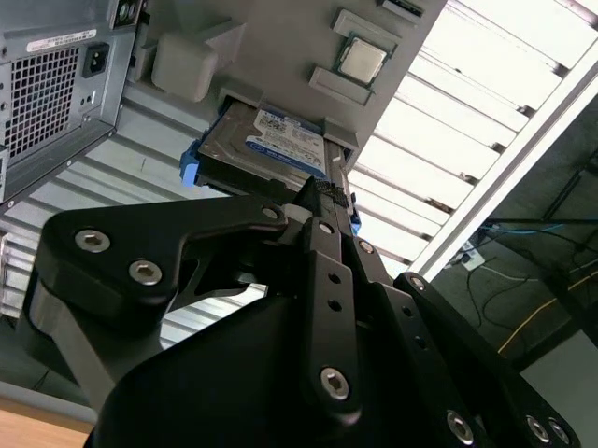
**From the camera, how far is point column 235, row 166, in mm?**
It's 217 millimeters away.

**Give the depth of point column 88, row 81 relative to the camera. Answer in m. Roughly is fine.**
That's 0.30 meters.

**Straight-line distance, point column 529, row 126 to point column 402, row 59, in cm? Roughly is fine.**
About 14 centimeters, straight-line.

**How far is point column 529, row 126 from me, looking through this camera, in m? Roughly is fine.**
It's 0.35 meters away.

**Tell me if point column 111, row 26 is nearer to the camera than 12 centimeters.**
Nope.

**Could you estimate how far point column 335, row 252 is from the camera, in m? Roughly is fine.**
Looks like 0.11 meters.

